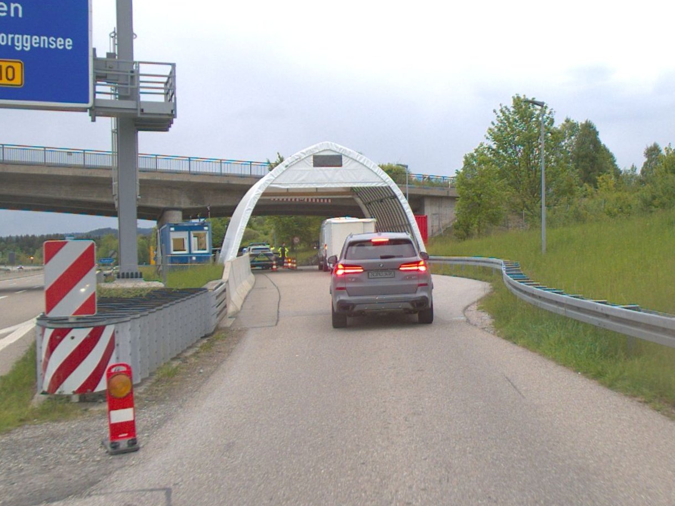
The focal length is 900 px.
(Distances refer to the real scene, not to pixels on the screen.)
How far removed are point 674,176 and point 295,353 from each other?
94.1ft

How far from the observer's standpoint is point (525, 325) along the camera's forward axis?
14911mm

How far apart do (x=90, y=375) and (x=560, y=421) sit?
496 cm

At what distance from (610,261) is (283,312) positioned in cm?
842

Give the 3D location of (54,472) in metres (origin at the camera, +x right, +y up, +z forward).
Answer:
(-2.21, -1.64, 7.24)

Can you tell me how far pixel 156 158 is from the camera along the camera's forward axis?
208 ft

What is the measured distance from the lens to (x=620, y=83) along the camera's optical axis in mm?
9214

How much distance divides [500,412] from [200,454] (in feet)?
9.26

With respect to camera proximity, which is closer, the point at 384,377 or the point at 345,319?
the point at 384,377

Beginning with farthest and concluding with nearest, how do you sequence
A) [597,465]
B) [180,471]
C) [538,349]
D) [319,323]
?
[319,323]
[538,349]
[180,471]
[597,465]

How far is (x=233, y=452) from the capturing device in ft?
24.3

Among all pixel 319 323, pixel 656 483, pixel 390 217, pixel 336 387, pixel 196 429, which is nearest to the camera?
pixel 656 483

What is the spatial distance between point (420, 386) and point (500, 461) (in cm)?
363

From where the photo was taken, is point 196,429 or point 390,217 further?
point 390,217

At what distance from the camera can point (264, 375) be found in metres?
11.9

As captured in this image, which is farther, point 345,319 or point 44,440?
point 345,319

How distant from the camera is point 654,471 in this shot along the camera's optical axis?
583cm

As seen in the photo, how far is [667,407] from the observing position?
8200 millimetres

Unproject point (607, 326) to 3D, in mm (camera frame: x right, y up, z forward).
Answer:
(3427, -886, 11162)

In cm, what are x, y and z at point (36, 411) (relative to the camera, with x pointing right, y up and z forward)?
(-305, -155, 946)

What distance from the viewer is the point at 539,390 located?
9.33 m

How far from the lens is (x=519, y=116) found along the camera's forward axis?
64.5 meters

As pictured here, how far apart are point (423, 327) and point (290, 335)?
2500 millimetres
